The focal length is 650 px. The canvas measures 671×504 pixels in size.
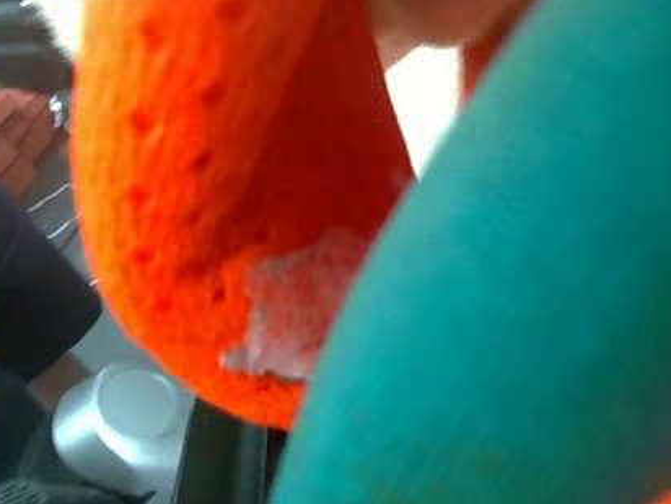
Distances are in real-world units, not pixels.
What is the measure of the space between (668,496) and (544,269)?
27mm

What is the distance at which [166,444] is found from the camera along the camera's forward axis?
428 millimetres

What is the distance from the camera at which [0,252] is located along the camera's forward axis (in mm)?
717

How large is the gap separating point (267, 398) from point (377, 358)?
0.02m

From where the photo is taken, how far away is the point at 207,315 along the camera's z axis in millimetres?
65

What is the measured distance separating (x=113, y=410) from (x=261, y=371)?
40.0cm

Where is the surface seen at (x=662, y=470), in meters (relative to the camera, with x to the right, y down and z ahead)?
(0.028, 0.019, 0.058)

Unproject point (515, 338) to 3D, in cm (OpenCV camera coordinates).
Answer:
(1.4, 0.7, 5.2)

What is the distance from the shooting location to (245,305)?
0.215 feet

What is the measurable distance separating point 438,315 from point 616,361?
0.01 meters

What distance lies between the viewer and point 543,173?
5.1 centimetres

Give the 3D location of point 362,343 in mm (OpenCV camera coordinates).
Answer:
(2, 8, 58)

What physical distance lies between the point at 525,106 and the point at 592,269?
0.046 ft

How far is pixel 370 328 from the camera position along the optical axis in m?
0.06

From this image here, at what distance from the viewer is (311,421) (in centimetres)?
6.0

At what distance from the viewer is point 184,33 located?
2.17 inches

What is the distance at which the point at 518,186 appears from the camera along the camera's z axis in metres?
0.05
